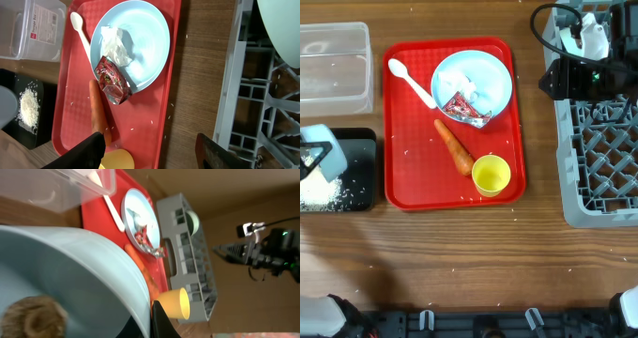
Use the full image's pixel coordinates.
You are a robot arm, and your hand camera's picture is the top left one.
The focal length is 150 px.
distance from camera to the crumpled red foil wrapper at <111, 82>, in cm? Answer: 29.8 centimetres.
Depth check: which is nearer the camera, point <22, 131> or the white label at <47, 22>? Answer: The white label at <47, 22>.
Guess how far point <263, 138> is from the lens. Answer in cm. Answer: 19.3 centimetres.
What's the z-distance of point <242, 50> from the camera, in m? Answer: 0.142 metres.
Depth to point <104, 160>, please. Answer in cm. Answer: 24.8 centimetres.
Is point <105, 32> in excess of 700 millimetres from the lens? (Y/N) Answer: N.
